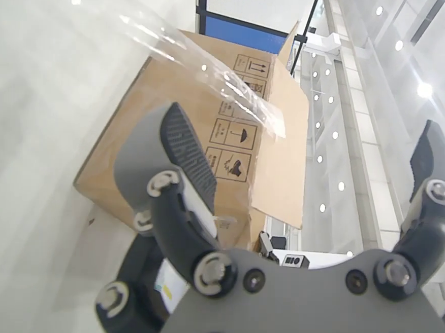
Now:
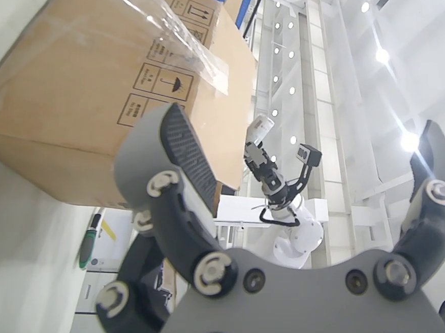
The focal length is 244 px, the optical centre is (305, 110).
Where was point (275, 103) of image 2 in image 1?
[319, 149]
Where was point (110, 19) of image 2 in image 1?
[186, 84]
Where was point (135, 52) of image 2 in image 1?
[208, 111]
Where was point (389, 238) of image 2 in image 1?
out of view
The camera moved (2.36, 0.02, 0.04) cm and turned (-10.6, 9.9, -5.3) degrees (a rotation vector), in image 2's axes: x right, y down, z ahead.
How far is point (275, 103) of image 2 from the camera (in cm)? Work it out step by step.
In image 1: (319, 149)
Lens distortion: small
Corrected for the turn = (319, 149) rotated by (10.6, -9.9, 5.3) degrees = (275, 103)
Parallax in x = 275 − 275 = 0 px, too small to triangulate
Estimated depth ≈ 996.3 cm
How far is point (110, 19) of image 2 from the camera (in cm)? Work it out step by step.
In image 1: (186, 84)
Lens distortion: too large to triangulate
Estimated depth ≈ 24.2 cm
